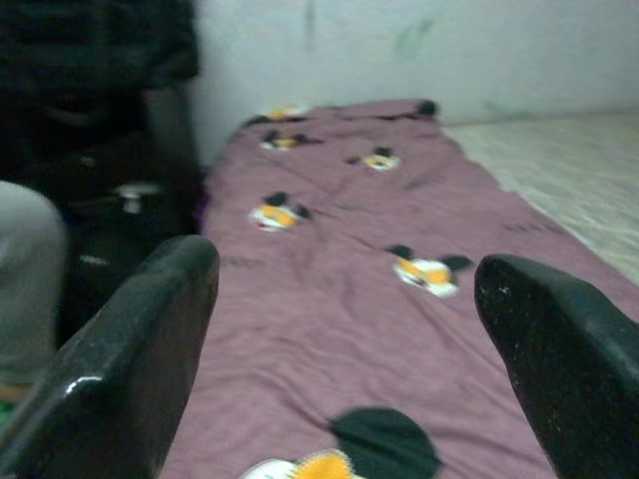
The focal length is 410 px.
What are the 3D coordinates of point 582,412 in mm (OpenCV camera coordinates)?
(42, 28, 65)

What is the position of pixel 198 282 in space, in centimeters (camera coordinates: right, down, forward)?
(-2.5, 0.9, 8.4)

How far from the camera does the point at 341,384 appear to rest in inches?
18.04

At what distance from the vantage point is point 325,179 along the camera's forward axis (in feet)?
3.094

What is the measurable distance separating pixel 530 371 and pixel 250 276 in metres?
0.593

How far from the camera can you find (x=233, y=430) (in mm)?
419

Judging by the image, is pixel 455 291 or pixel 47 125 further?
pixel 47 125

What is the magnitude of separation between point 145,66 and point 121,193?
0.312 m

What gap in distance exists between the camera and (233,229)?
0.788 m

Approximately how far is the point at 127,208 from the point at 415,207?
703 millimetres

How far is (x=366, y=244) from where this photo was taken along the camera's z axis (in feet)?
2.318

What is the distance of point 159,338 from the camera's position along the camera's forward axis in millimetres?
65

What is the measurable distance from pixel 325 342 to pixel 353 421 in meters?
0.116

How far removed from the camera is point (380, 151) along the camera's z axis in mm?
1064

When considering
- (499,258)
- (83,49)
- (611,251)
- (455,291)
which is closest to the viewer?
(499,258)

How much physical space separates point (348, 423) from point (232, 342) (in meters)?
0.192

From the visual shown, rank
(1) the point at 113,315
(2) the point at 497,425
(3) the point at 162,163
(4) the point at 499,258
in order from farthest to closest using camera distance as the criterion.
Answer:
(3) the point at 162,163, (2) the point at 497,425, (4) the point at 499,258, (1) the point at 113,315

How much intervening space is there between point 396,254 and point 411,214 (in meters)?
0.149

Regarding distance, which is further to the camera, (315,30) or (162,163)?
(315,30)

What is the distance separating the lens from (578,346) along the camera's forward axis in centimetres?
6.5

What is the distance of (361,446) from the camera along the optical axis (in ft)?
1.291

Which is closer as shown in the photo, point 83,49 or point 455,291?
point 455,291

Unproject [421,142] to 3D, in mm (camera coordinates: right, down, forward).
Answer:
(278, -261, 1103)
